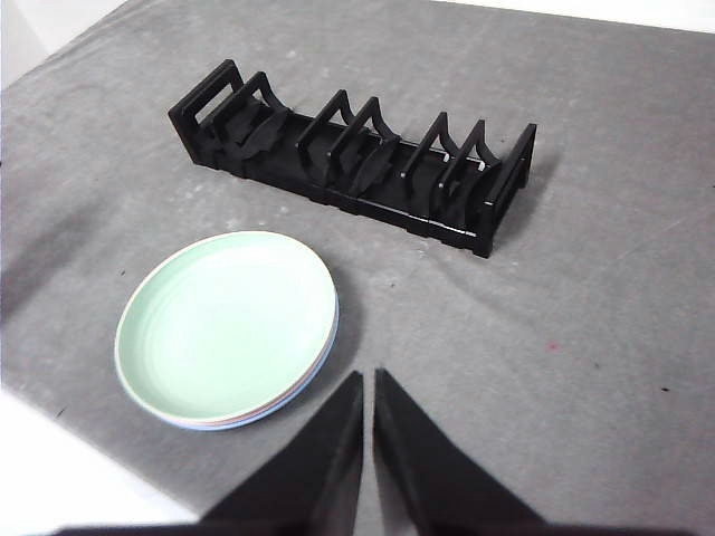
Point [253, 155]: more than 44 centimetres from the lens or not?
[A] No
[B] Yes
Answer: B
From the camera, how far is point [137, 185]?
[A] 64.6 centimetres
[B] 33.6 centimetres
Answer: A
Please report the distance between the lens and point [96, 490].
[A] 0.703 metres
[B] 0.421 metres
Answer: B
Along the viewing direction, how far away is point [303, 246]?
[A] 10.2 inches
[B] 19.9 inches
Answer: B
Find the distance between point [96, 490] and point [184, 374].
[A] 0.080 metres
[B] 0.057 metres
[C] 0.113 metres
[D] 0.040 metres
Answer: C
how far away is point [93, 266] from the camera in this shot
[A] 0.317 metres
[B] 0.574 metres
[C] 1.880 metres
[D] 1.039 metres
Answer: B
